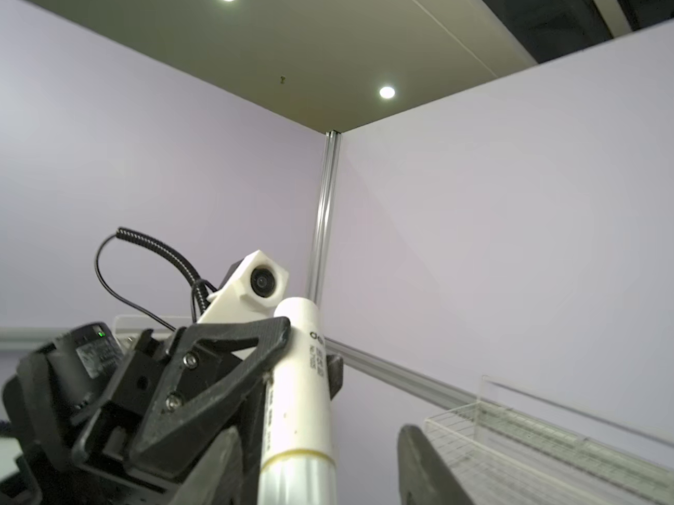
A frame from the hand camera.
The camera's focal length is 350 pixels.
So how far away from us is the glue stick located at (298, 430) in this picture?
That's 113mm.
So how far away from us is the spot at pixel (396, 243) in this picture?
That's 808mm.
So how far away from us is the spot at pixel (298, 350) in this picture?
That's 140mm.
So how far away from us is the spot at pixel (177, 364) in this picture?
That's 167mm.
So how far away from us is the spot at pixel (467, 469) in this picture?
That's 577mm.
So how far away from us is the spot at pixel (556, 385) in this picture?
That's 542mm.
